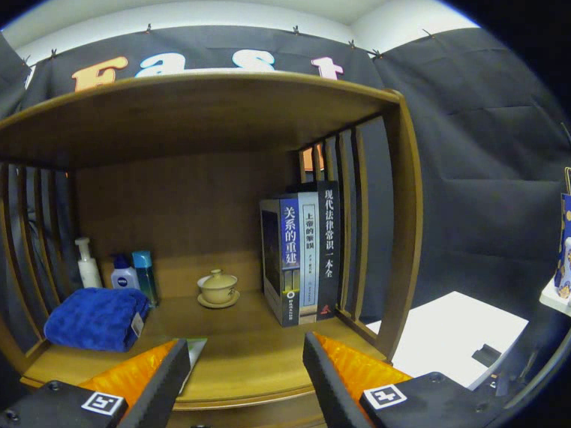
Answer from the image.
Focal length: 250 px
Tell me the depth offset from the surface at (37, 282) to the surface at (66, 274). (in metres) -> 0.105
How far does the surface at (326, 207) lie from the point of view of this shot in metres? -> 0.423
depth from camera for the surface at (203, 218)
(in metres) -> 0.526
Tell me how far into the scene the surface at (66, 202) sits, measured from the camera. (in metres) -> 0.394
the depth at the surface at (329, 207) in metres? -> 0.425
Quick one: depth of the surface at (46, 261) in metres? -> 0.313
